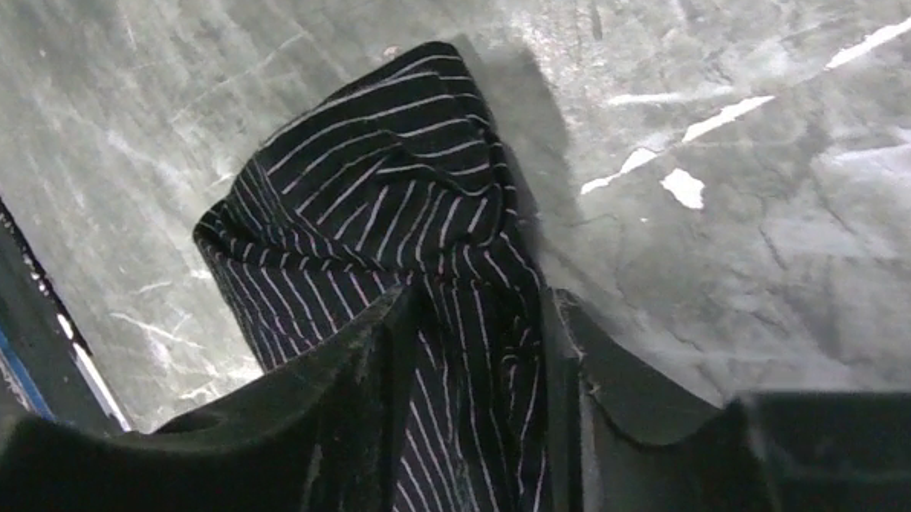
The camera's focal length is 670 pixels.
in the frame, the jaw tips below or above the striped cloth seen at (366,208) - below
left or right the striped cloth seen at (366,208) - left
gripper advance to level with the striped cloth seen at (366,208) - 1.6 cm
